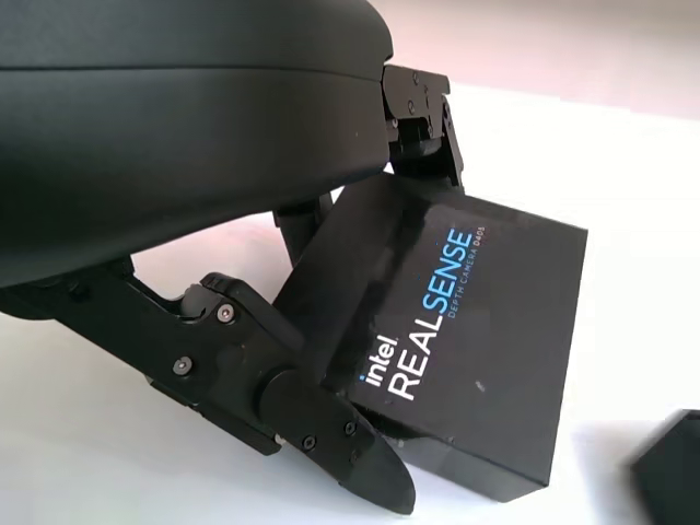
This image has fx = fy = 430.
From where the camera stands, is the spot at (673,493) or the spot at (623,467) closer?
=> Going with the spot at (673,493).
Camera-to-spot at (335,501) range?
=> 14.0 cm, roughly.
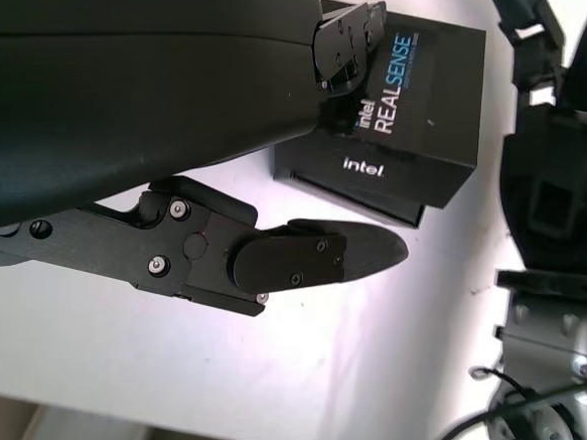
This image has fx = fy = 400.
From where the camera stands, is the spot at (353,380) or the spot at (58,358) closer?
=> Going with the spot at (58,358).
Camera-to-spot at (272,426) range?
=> 27.3 cm, roughly.
